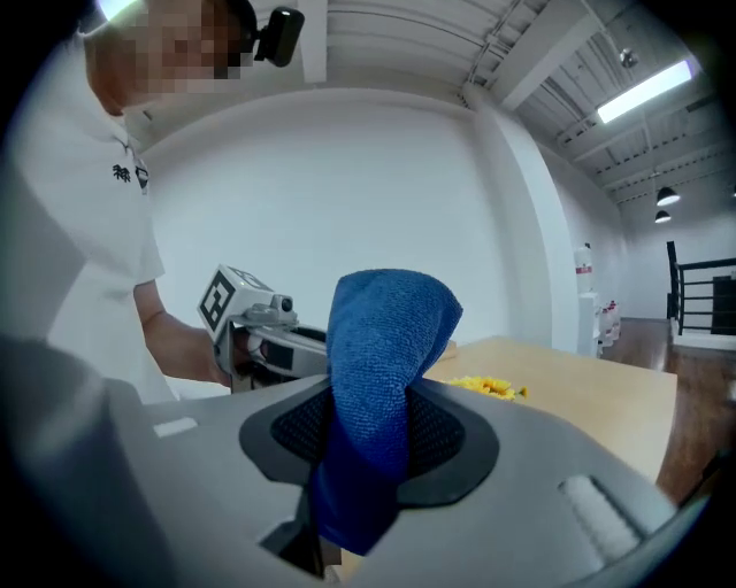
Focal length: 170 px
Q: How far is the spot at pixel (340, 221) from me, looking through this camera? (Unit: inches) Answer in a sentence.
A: Measured from the camera, the spot at pixel (340, 221) is 34.0 inches away.
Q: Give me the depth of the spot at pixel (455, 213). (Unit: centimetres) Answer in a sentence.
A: The range from the camera to the spot at pixel (455, 213) is 97.9 centimetres.
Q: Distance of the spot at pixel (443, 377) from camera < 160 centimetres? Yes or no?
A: yes
